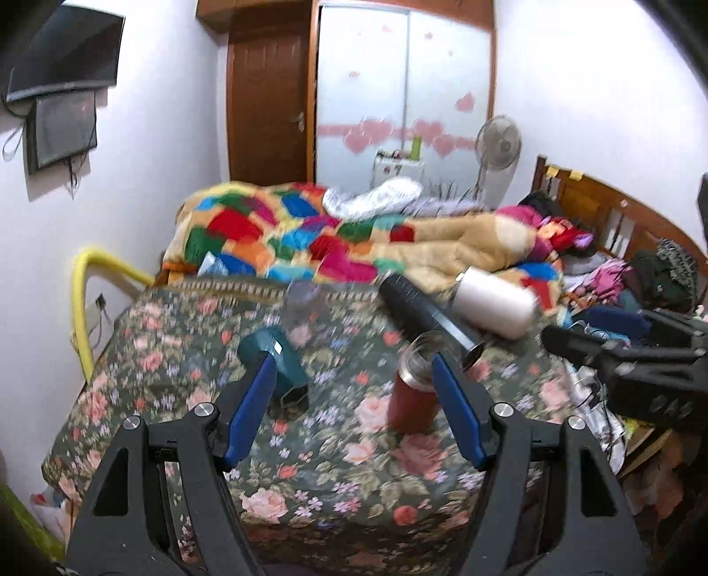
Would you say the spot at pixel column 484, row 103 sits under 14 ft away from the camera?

Yes.

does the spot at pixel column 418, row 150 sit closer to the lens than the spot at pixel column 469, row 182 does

Yes.

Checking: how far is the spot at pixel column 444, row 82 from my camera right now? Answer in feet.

5.3

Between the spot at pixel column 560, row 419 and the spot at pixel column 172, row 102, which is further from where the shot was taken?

spot at pixel column 172, row 102

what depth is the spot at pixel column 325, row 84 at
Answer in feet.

5.3

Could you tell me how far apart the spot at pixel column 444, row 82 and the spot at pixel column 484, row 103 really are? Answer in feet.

1.3

